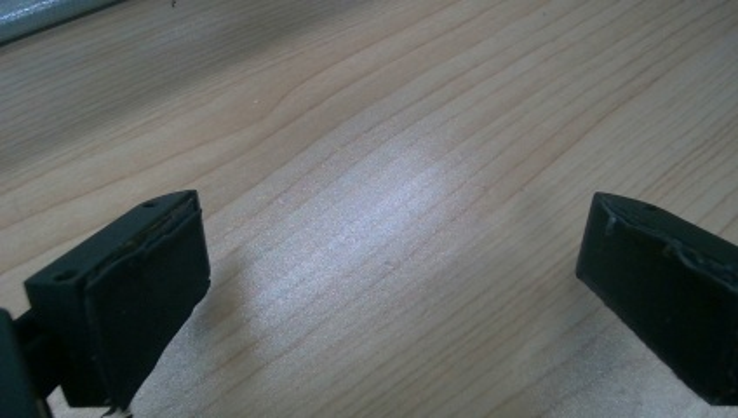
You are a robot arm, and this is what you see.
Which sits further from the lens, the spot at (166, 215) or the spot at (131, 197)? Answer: The spot at (131, 197)
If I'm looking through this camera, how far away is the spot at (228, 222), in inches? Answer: 4.4 inches
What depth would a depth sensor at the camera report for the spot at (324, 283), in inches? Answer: 4.1 inches
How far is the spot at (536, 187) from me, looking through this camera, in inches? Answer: 4.8 inches
